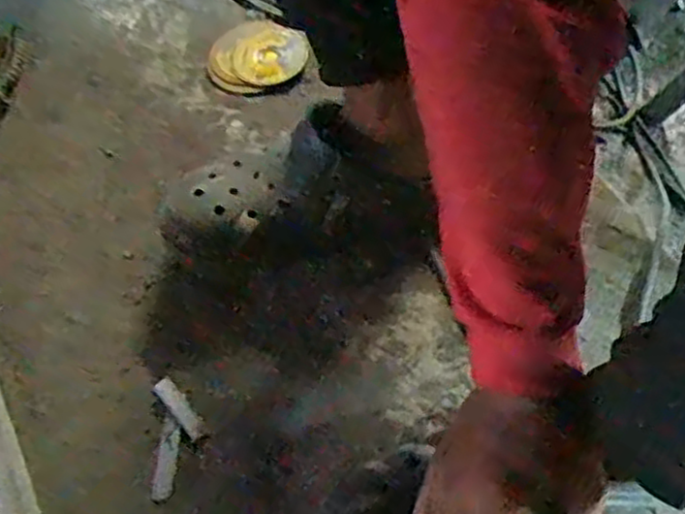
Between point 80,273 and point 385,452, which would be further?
point 80,273

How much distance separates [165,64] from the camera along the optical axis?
70.0 cm

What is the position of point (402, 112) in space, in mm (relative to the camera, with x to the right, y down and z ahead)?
(42, -102, 526)

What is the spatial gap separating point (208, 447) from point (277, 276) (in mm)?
126

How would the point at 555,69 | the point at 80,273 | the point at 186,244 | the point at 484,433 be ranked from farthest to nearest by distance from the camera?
the point at 80,273
the point at 186,244
the point at 484,433
the point at 555,69

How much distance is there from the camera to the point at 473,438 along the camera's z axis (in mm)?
379

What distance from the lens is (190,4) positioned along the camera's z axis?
747 millimetres

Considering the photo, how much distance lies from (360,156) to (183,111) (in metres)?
0.213

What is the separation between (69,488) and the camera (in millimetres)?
493

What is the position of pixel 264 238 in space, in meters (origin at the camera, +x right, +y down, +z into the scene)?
(-0.055, -0.013, 0.532)

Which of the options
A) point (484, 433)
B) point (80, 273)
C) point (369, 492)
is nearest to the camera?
point (484, 433)

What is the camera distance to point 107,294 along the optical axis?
586 mm

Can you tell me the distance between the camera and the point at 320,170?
530 mm

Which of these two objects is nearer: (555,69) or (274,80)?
(555,69)

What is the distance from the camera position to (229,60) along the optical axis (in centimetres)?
68.9

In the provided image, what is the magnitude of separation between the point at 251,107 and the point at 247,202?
5.97 inches

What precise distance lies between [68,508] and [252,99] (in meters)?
0.368

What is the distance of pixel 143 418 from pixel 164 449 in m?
0.026

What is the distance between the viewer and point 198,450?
508mm

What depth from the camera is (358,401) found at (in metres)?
0.513

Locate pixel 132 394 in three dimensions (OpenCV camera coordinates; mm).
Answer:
(-147, 96, 524)

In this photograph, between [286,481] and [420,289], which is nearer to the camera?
[286,481]

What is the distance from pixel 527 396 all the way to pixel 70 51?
550 millimetres
